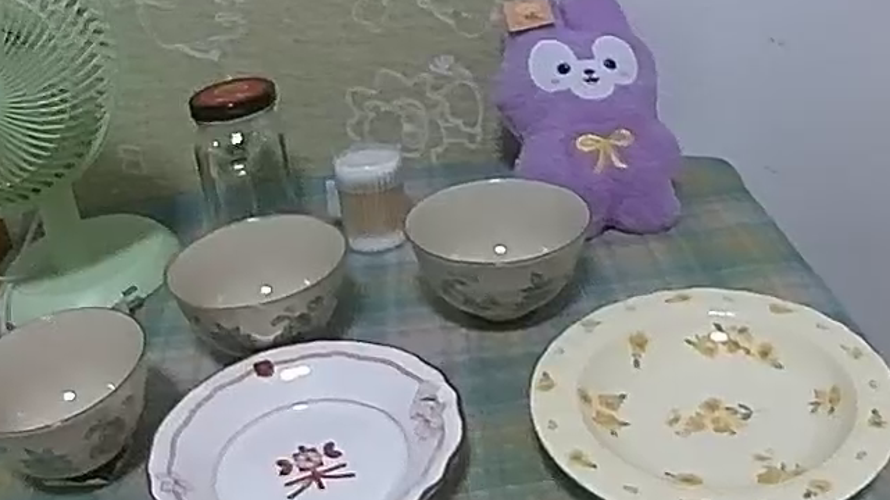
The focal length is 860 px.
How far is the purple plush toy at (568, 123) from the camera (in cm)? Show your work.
Actual size ≈ 11.6 cm
Endpoints: (519, 138), (655, 98)
Size in pixels = sqrt((655 - 519)^2 + (138 - 98)^2) = 142 px
Distance from the camera = focal length * actual size / size in pixels = 860 * 11.6 / 142 = 70.3 cm
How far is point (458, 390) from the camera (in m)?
0.523
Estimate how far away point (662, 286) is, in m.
0.618
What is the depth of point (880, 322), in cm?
96.9
